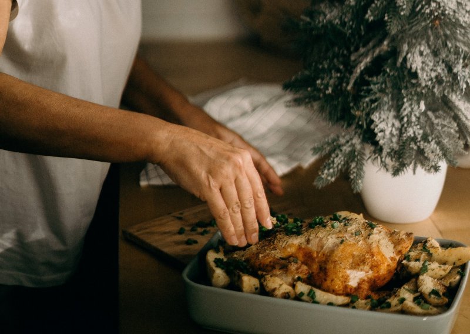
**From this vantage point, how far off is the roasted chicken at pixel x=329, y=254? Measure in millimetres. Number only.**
914

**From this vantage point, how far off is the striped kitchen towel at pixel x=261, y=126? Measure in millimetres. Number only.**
1440

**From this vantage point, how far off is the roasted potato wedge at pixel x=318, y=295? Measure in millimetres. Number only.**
879

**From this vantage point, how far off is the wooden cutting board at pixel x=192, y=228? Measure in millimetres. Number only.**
1113

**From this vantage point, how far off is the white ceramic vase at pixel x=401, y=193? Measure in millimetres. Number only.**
1112

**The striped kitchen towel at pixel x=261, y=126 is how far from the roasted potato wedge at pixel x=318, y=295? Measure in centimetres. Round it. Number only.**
60

